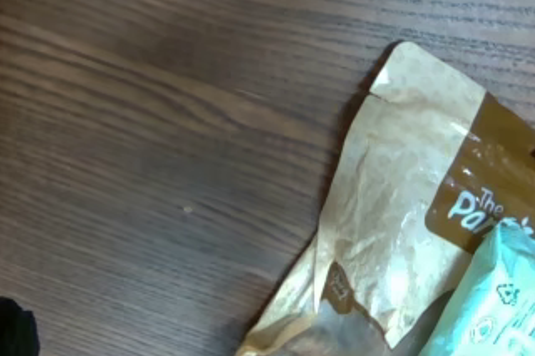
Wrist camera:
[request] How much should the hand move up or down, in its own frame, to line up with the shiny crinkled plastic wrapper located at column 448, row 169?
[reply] down by 36 millimetres
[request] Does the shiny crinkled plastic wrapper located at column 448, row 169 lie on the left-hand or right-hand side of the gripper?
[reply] right
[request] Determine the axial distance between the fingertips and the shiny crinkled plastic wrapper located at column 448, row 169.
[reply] 121 millimetres
